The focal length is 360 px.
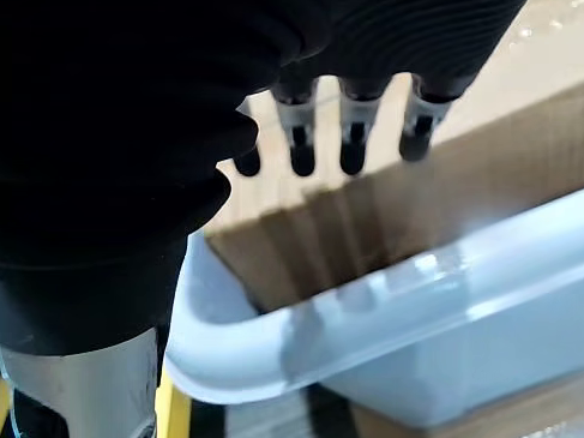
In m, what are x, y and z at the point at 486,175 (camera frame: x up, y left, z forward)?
(0.022, -0.097, 0.175)

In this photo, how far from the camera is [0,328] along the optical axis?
63 mm

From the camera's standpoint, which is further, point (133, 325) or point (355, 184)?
point (355, 184)

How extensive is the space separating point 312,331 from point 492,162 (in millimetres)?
119

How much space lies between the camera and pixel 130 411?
81mm

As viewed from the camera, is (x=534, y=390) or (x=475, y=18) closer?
(x=475, y=18)

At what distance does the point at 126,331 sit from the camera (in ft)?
0.231

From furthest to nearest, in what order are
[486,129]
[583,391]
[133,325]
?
[583,391], [486,129], [133,325]

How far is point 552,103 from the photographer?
156mm

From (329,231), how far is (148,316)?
0.434 feet

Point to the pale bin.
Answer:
(439, 294)

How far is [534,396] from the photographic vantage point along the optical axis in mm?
443

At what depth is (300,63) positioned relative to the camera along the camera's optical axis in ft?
0.297

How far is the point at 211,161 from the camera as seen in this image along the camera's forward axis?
0.206 feet

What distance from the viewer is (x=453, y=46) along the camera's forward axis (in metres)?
0.083

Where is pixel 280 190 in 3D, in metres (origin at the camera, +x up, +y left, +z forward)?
(0.015, 0.006, 0.192)

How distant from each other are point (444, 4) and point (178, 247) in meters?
0.071

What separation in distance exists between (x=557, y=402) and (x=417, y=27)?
551mm
